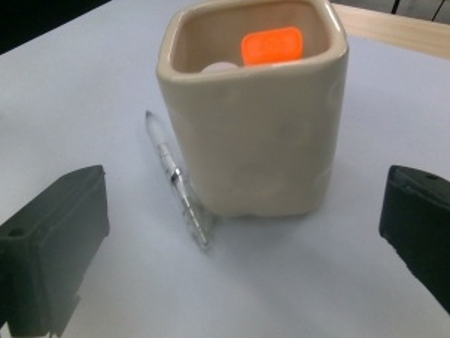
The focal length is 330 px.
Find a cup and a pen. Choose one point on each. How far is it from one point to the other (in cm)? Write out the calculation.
Cup: at (255, 113), depth ≈ 13.7 cm
Pen: at (197, 216), depth ≈ 20.8 cm
Difference across the image ≈ 6.3 cm
Depth difference = 20.8 - 13.7 = 7.1 cm
Distance = √(difference across the image² + depth difference²) = √(6.3² + 7.1²) = 9.5 cm
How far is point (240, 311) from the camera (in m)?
0.169
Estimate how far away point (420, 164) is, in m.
0.211
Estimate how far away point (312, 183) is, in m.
0.173
